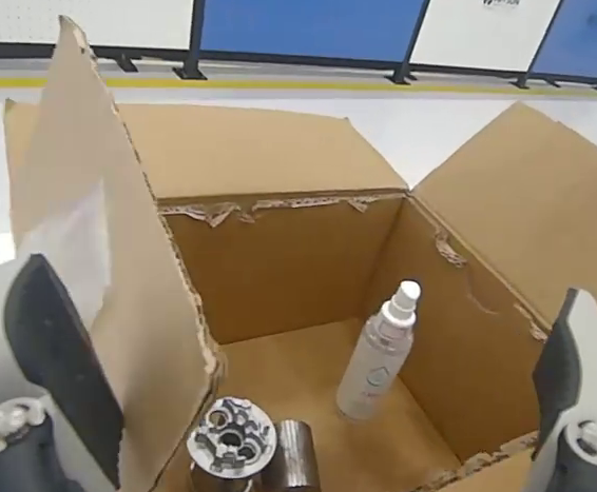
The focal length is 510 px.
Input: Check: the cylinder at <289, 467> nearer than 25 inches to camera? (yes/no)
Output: yes
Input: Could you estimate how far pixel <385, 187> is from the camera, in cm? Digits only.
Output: 42.8
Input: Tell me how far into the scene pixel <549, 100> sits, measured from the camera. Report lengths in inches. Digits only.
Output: 152.7
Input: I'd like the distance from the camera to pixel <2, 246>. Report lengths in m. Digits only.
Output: 0.497
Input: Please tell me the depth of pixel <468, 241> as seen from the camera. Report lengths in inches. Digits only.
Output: 15.2
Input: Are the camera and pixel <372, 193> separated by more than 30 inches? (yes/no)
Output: no
